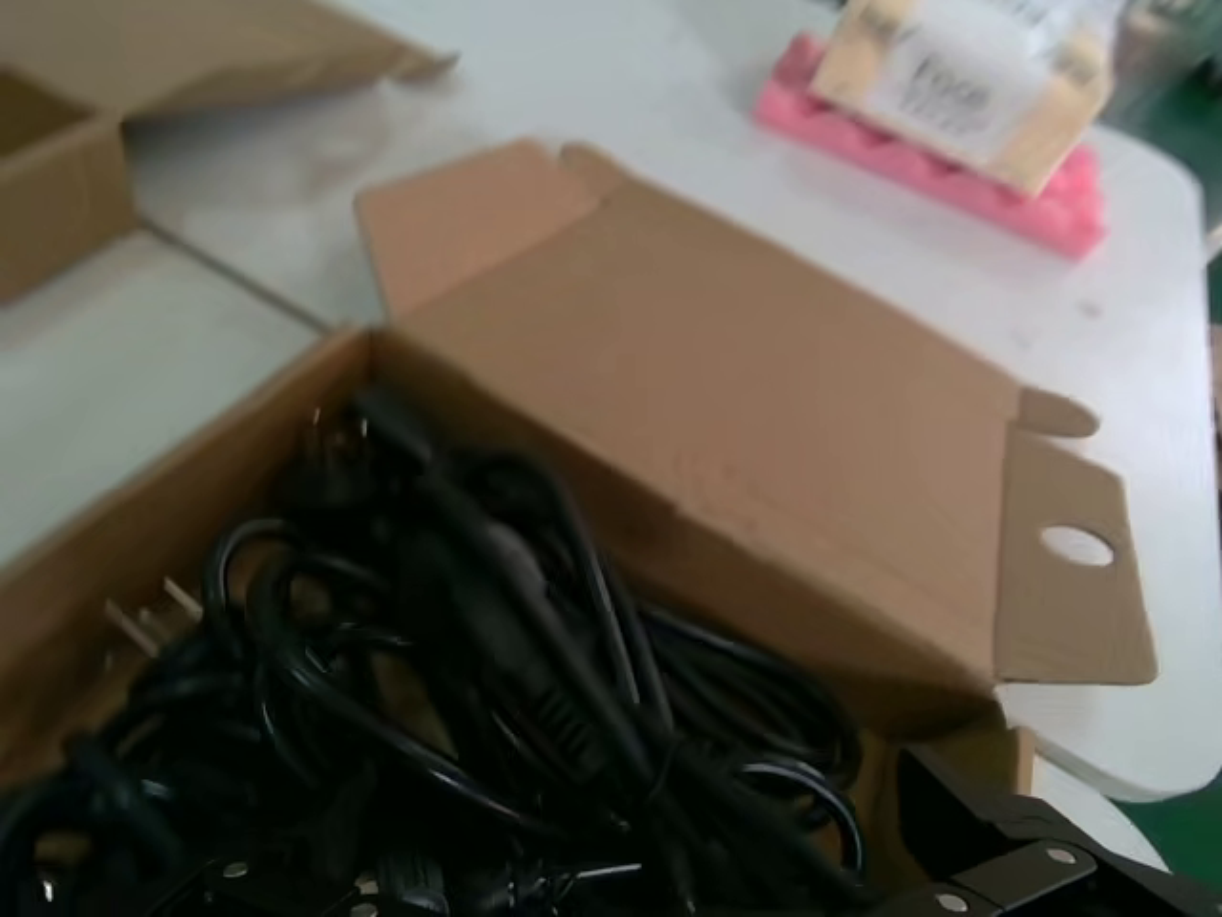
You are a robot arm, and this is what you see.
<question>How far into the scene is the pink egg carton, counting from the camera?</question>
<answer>about 0.466 m</answer>
